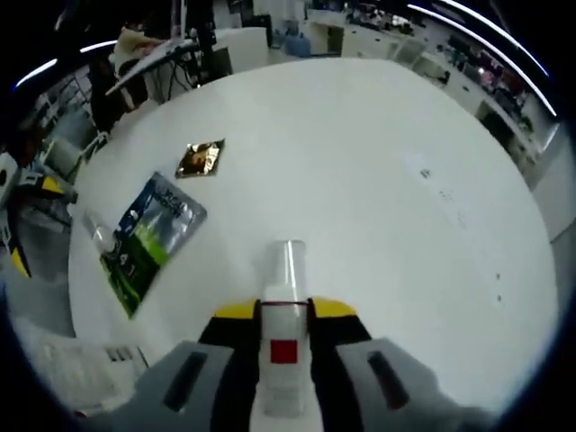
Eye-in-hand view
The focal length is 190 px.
Pick the farther one: the point at 261,328 or the white table near 378,181.
=> the white table near 378,181
Depth-wise, the white bottle near 283,347 or the point at 166,351: which comes first?
=> the white bottle near 283,347
Which has the larger distance to the camera, the point at 224,86 or the point at 389,318?
=> the point at 224,86
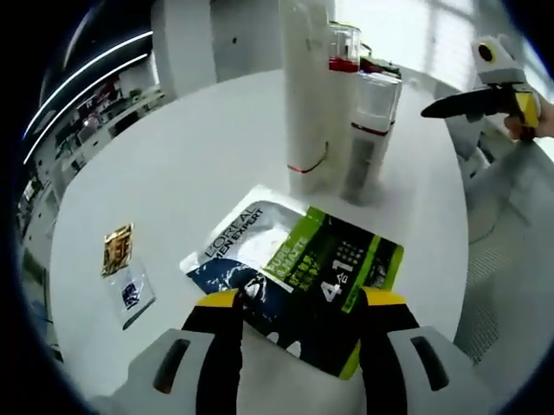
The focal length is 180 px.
Pick the farther one: the point at 161,229 or the point at 154,168.
=> the point at 154,168
Depth-wise, the point at 259,344 or the flat sachet pack near 299,276: which comes first?
=> the point at 259,344
Which has the larger distance to the camera, the point at 292,113 or the point at 396,175?
=> the point at 396,175
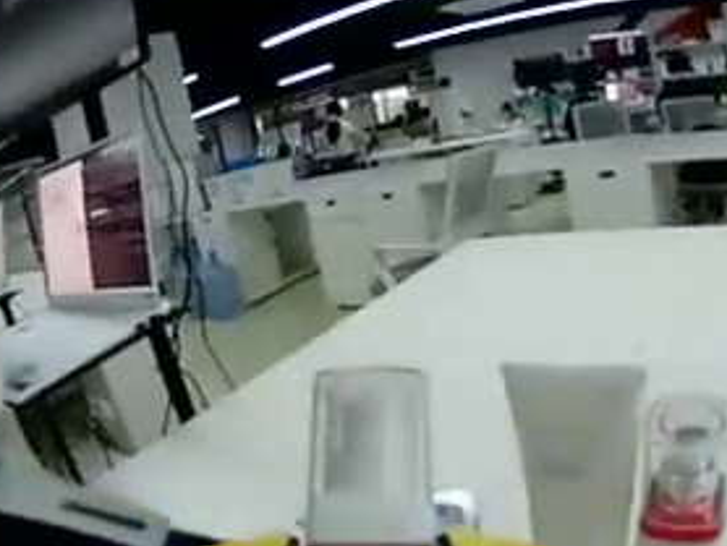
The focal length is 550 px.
Pick the farther one: the point at 618,56 or the white tube near 574,474.
=> the point at 618,56
Depth-wise, the point at 474,442 or the red-collared bottle near 676,518: which comes first?
=> the red-collared bottle near 676,518
Which has the larger distance to the camera, the point at 322,19 or the point at 84,35?
=> the point at 322,19
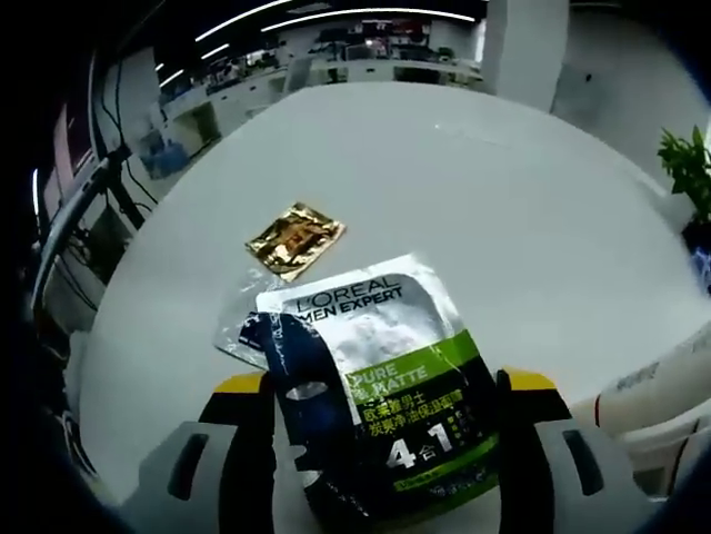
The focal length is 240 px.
Pick the farther one: the sachet near 383,389 or the gold packet near 294,237.
=> the gold packet
Depth-wise, the white counter near 467,189 or the point at 198,376: which comes first?
=> the point at 198,376
Which has the larger distance to the camera, the point at 410,462 or the point at 202,318?
=> the point at 202,318
